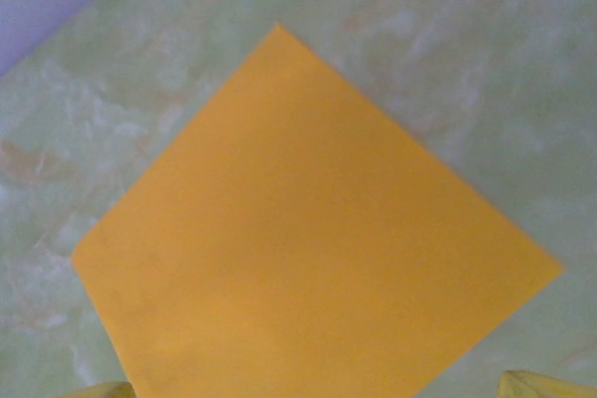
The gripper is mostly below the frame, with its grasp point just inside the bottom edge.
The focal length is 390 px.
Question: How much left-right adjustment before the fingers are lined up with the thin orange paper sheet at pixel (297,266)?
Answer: Left by 0.7 centimetres.

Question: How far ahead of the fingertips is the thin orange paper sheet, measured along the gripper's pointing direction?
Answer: 10.0 centimetres.

